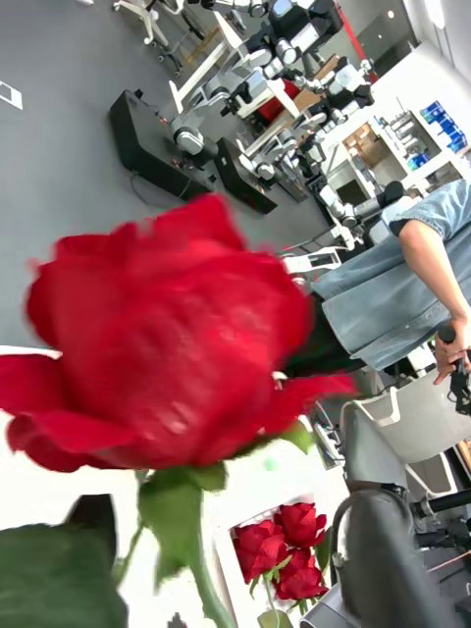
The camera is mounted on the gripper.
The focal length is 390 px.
distance camera the red rose at x=265, y=546
(Unit: inches) That's 20.9 inches.
Measure the width of the red rose at x=265, y=546 from the image. (Unit: inches) About 2.8 inches across.
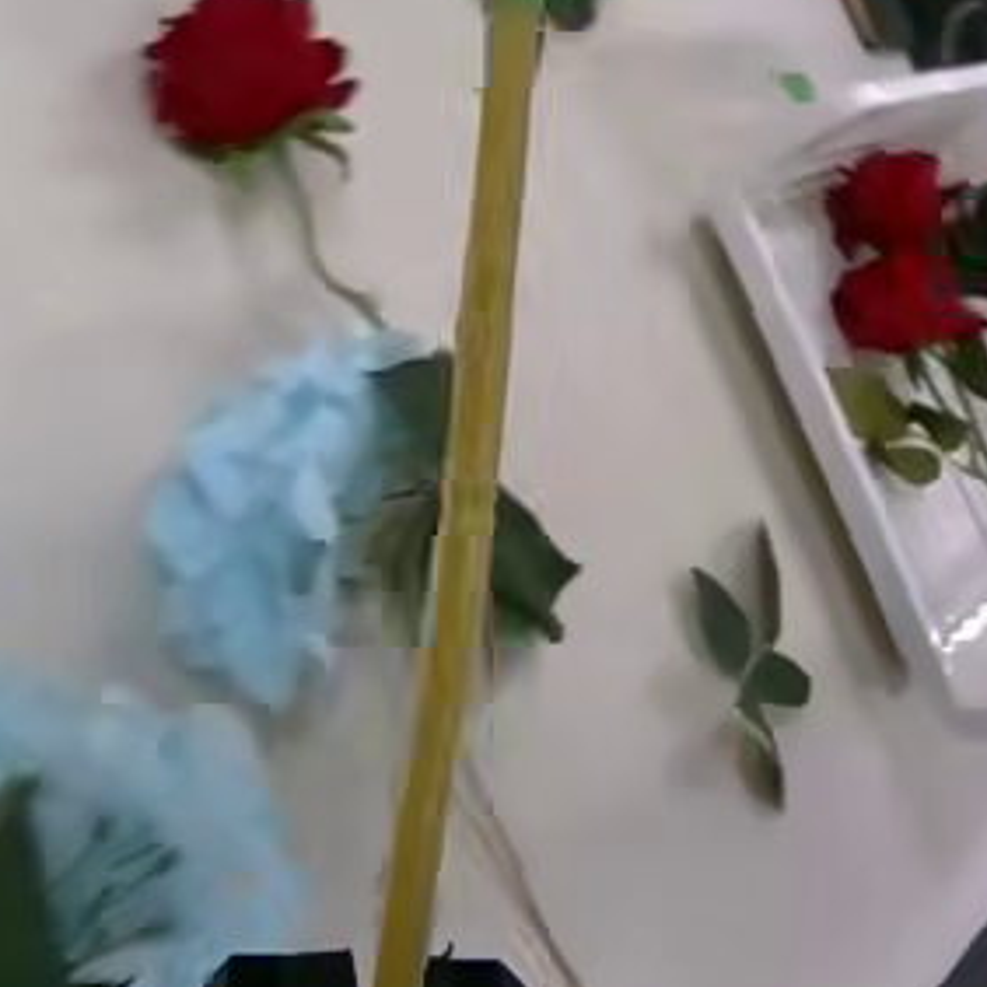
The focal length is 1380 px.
distance camera the blue flower at x=250, y=547
(Unit: inches) That's 19.0 inches.
